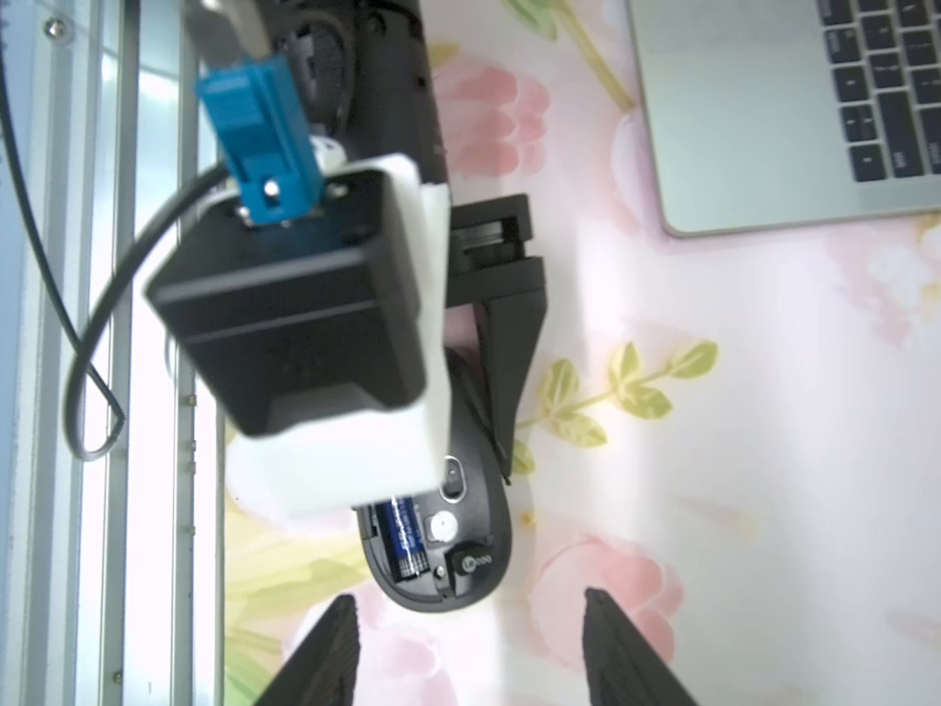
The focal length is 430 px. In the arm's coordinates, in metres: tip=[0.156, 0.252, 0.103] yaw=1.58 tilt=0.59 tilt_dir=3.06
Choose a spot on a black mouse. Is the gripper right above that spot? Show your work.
Black mouse: pixel (437, 539)
Going straight down, the gripper lands at: (460, 541)
Offset right in the image ≈ -0.009 m
Offset up in the image ≈ 0.000 m
Image right, in the arm's axes = (cos(yaw), sin(yaw)) = (cos(1.58), sin(1.58)) = (-0.009, 1.000)
Image up, in the arm's axes = (-sin(yaw), cos(yaw)) = (-1.000, -0.009)
Move = offset right × image right + offset up × image up = -0.009 × (-0.009, 1.000) + 0.000 × (-1.000, -0.009) = (0.000, -0.009) m
New position = tip + move = (0.156, 0.252) + (0.000, -0.009) = (0.156, 0.243) m
Length of the move = √(0.000² + (-0.009)²) = 0.009 m
Lined up (within 0.02 m)? 0.009 < 0.02, so yes
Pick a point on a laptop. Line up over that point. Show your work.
Laptop: pixel (824, 109)
Going straight down, the gripper lands at: (460, 541)
Offset right in the image ≈ 0.176 m
Offset up in the image ≈ 0.182 m
Image right, in the arm's axes = (cos(yaw), sin(yaw)) = (cos(1.58), sin(1.58)) = (-0.009, 1.000)
Image up, in the arm's axes = (-sin(yaw), cos(yaw)) = (-1.000, -0.009)
Move = offset right × image right + offset up × image up = 0.176 × (-0.009, 1.000) + 0.182 × (-1.000, -0.009) = (-0.184, 0.174) m
New position = tip + move = (0.156, 0.252) + (-0.184, 0.174) = (-0.028, 0.426) m
Length of the move = √((-0.184)² + 0.174²) = 0.253 m
Already lined up (within 0.02 m)? 0.253 ≥ 0.02, so no
